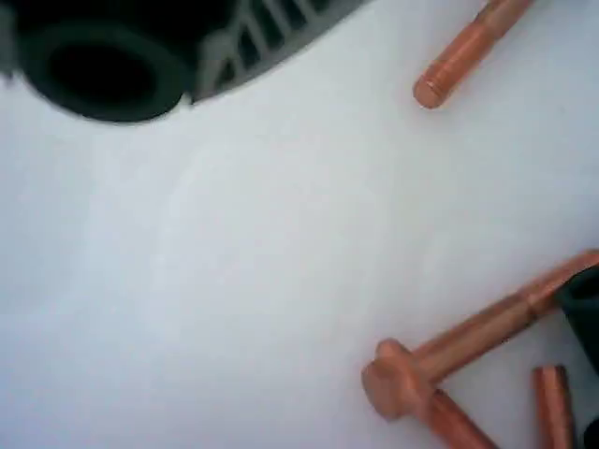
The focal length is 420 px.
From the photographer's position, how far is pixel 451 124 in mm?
212

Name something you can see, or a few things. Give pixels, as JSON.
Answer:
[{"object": "black sleeve", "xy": [94, 70]}]

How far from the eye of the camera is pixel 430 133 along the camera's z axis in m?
0.21

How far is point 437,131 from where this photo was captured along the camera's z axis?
0.698ft
